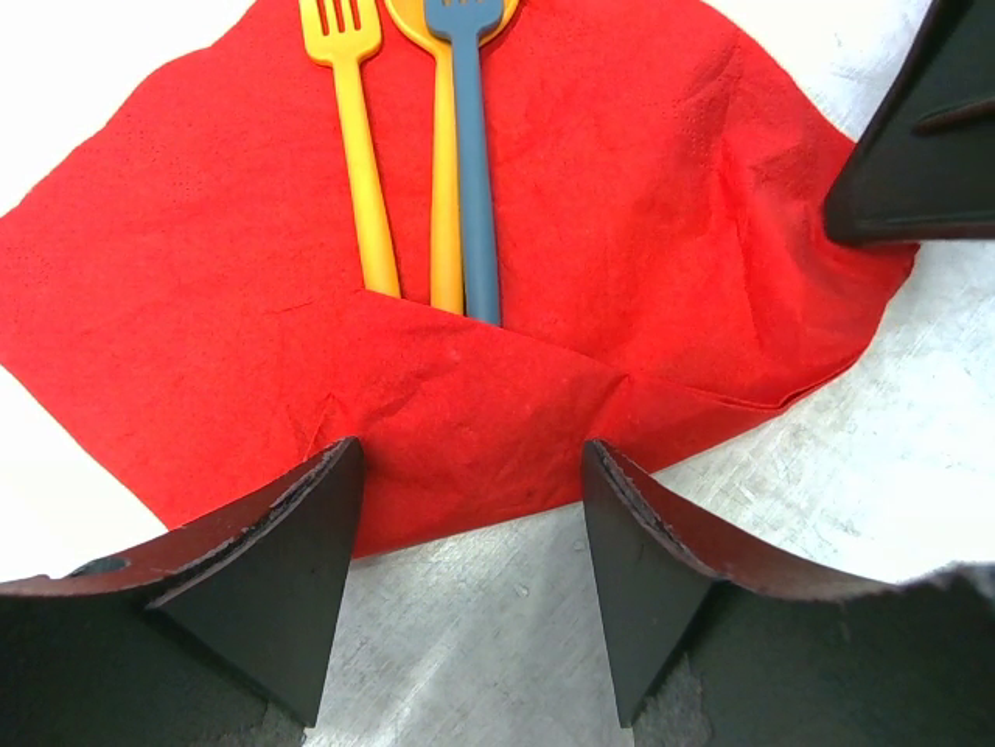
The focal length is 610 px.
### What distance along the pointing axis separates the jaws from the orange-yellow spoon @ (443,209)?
2.2 in.

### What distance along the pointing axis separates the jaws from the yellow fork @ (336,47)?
4.1 in.

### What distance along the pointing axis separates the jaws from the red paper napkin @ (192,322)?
1.2 in.

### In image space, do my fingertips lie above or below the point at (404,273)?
Below.

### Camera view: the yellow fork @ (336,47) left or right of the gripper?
Left.

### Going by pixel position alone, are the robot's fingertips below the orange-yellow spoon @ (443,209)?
Yep.

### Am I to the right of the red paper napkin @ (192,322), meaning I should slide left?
Yep.

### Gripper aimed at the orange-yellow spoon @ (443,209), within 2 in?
Yep.

